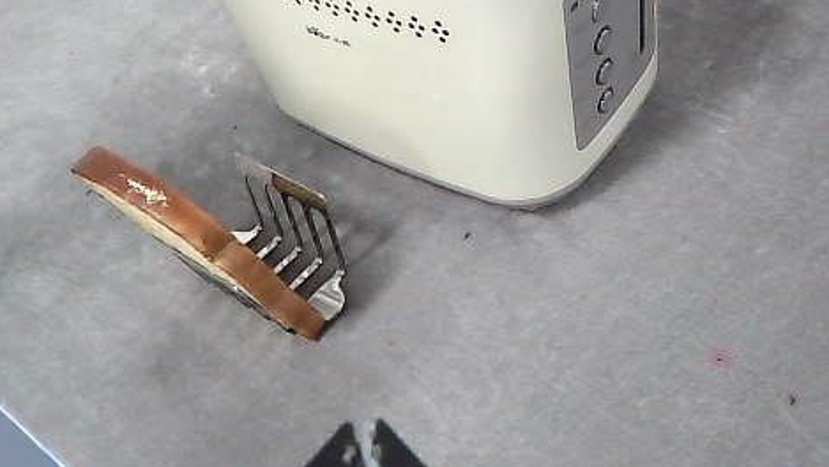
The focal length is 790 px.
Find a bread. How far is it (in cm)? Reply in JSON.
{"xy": [167, 213], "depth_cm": 37.5}
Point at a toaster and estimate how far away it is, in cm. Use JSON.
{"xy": [449, 18], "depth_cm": 35.9}
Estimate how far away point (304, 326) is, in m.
0.465
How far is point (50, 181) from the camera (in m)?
0.625
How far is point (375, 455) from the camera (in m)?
0.117
